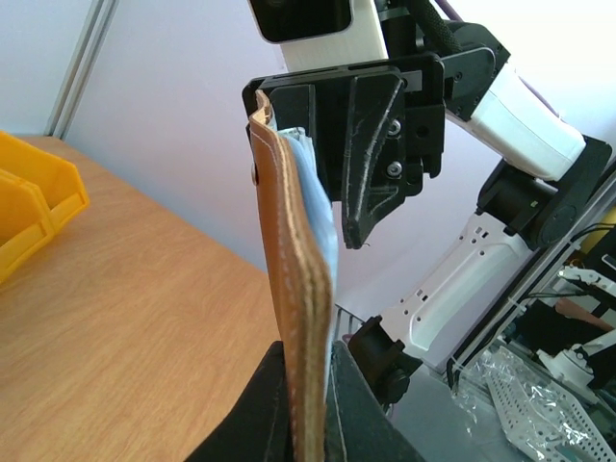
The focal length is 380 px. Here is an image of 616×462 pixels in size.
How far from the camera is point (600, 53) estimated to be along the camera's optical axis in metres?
0.627

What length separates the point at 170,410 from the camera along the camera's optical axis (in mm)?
396

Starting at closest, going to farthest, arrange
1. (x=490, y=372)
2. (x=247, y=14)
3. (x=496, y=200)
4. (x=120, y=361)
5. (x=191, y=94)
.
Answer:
(x=120, y=361) < (x=496, y=200) < (x=247, y=14) < (x=191, y=94) < (x=490, y=372)

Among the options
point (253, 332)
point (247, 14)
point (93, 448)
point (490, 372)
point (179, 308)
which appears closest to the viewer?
point (93, 448)

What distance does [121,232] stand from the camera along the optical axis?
62.8 centimetres

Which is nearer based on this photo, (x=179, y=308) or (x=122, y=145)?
(x=179, y=308)

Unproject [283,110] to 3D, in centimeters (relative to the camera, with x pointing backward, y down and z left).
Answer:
(-16.7, -5.3, 1.0)

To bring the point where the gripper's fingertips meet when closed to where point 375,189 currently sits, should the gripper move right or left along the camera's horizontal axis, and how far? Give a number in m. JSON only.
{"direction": "right", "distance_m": 0.033}

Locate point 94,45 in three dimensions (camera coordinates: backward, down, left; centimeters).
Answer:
(-76.0, -37.2, 42.8)

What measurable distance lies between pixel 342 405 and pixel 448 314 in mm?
439

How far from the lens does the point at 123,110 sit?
791 millimetres

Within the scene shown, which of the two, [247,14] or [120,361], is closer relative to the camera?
[120,361]

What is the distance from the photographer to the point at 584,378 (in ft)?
3.877

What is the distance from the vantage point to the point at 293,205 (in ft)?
0.290

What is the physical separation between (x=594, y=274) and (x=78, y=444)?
77.8cm

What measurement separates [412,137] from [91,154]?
82.6cm

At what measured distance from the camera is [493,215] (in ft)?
1.475

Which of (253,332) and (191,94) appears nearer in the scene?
(253,332)

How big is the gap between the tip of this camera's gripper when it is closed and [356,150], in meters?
0.083

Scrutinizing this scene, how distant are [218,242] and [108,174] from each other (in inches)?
10.53

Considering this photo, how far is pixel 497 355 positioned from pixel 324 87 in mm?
887

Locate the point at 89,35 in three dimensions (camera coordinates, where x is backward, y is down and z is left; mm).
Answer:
(-748, -388, 433)

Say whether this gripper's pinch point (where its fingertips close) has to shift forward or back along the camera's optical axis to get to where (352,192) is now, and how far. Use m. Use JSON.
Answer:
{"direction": "forward", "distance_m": 0.040}

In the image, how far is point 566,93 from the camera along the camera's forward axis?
2.129 feet

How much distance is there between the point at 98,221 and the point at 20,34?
0.354 metres

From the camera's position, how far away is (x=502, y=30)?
0.639 meters

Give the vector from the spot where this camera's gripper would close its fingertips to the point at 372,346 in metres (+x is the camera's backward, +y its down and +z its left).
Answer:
(-0.390, 0.120, -0.086)
